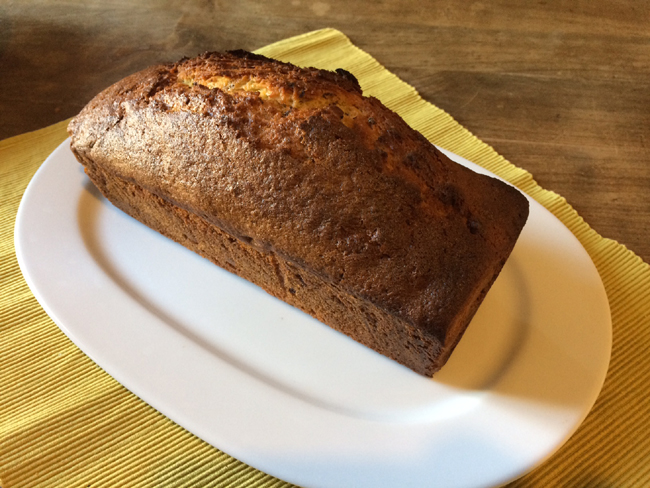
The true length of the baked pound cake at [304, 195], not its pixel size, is 22.5 centimetres.
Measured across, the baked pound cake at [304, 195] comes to 11.6 centimetres.
